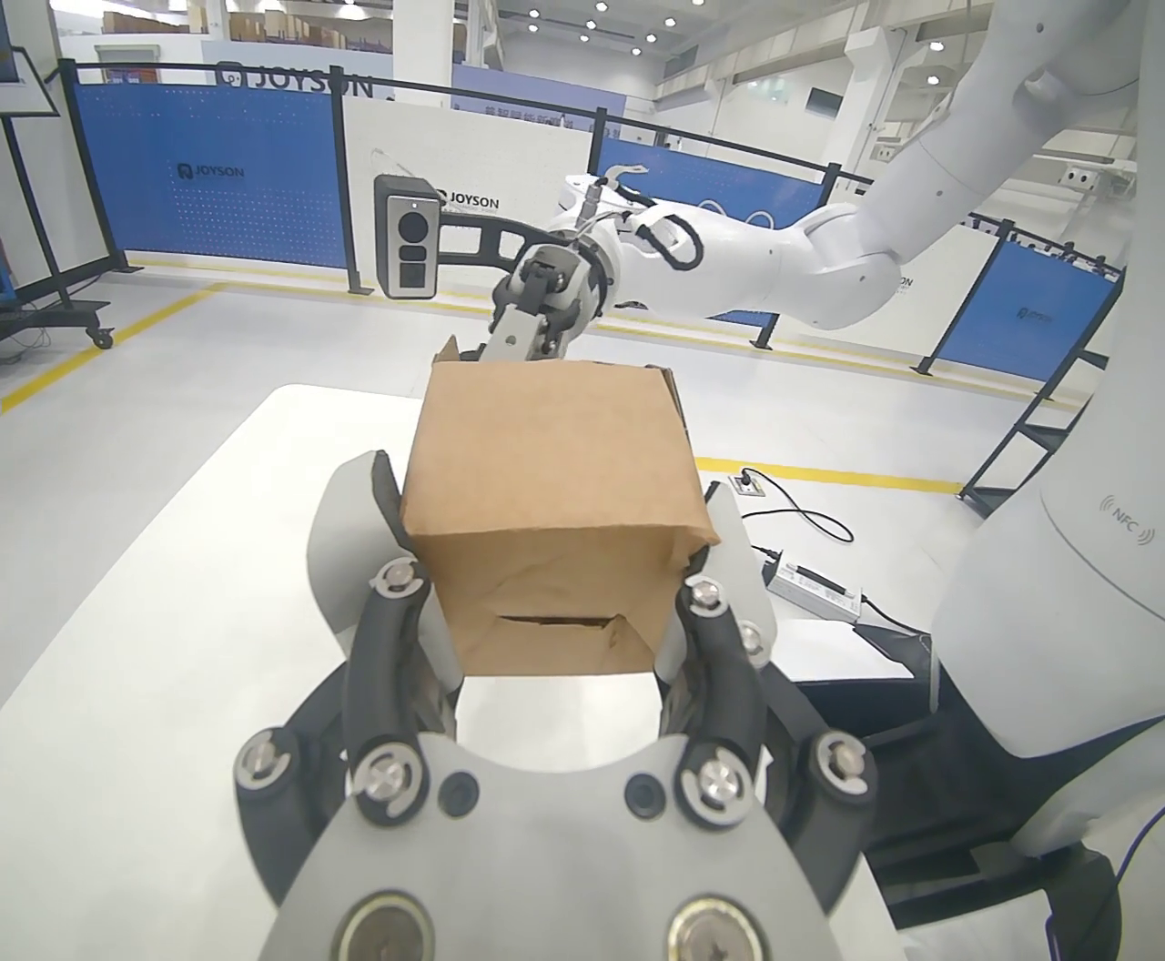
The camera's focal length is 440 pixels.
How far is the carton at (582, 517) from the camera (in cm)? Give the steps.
Physical size ≈ 7.1 cm
Edge pixels: (401, 517), (708, 517)
Apparent size = 708 − 401 = 307 px
Distance from the camera = focal length × physical size ÷ apparent size = 440 × 7.1 ÷ 307 = 10.2 cm
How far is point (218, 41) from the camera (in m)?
2.894
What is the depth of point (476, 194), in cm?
248.1
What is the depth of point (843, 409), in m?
2.471
